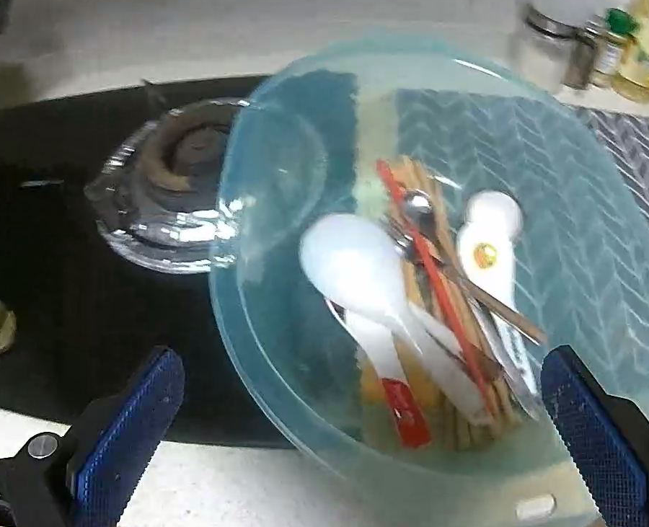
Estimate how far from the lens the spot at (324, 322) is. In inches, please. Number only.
11.9
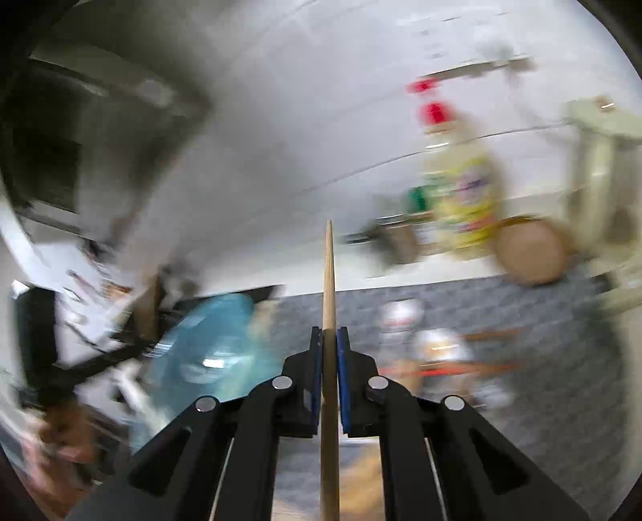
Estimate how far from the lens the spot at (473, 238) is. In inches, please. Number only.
12.2
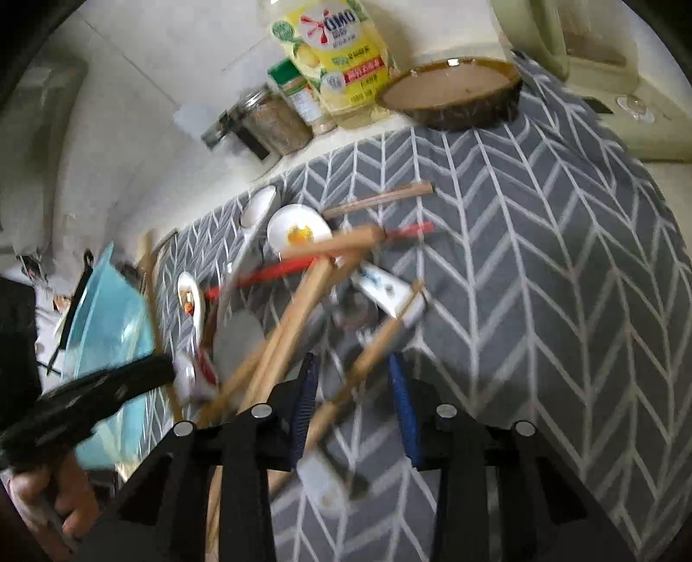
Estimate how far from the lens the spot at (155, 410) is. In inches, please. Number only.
8.5
